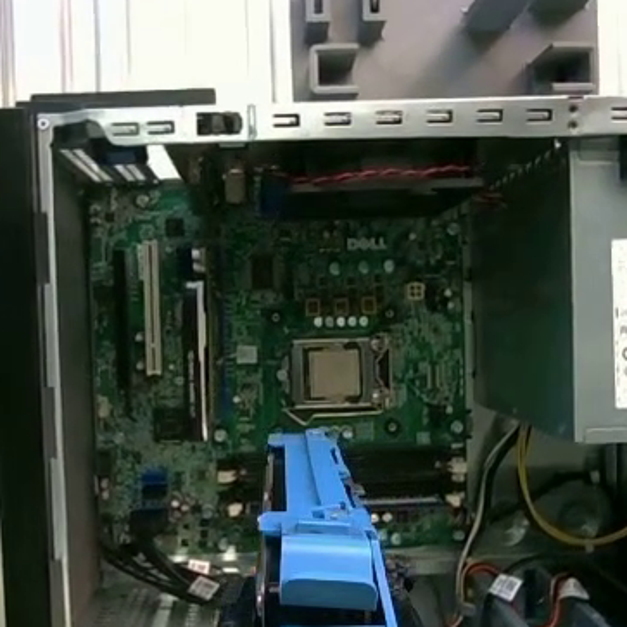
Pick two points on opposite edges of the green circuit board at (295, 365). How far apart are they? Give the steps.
Actual size ≈ 24.3 cm
Edges: (93, 370), (463, 362)
Size in the image = √((463 - 93)² + (370 - 362)²) = 370 px
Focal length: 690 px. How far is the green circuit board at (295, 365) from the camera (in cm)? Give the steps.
Depth = focal length × actual size / size in the image = 690 × 24.3 / 370 = 45.3 cm
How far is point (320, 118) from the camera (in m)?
0.29
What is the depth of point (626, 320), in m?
0.31
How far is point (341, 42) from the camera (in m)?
0.45
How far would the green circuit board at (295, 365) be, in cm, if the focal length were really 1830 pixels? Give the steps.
Depth = focal length × actual size / size in the image = 1830 × 24.3 / 370 = 120.2 cm
